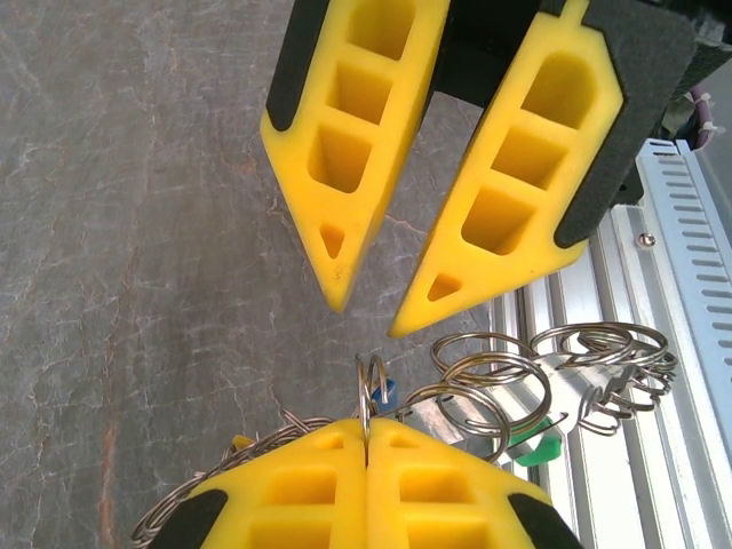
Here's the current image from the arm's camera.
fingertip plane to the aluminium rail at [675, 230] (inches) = 8
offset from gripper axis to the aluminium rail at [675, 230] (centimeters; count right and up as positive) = 20, -3
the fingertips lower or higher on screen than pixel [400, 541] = higher
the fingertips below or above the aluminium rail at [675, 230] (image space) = below
